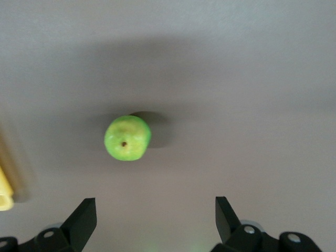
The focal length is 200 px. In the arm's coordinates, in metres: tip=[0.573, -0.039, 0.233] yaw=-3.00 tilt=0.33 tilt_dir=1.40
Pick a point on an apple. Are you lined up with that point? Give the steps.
Apple: at (127, 137)
Spot straight below the gripper: (175, 105)
Gap right in the picture ≈ -0.076 m
Gap up in the picture ≈ -0.037 m
Picture right, in the arm's axes = (cos(yaw), sin(yaw)) = (cos(-3.00), sin(-3.00)) = (-0.990, -0.141)
Picture up, in the arm's axes = (-sin(yaw), cos(yaw)) = (0.141, -0.990)
Move = gap right * picture right + gap up * picture up = -0.076 * (-0.990, -0.141) + (-0.037) * (0.141, -0.990) = (0.070, 0.047) m
New position = tip + move = (0.573, -0.039) + (0.070, 0.047) = (0.643, 0.008) m
Length of the move = sqrt(0.070^2 + 0.047^2) = 0.084 m
Lined up (within 0.02 m)? 0.084 >= 0.02, so no
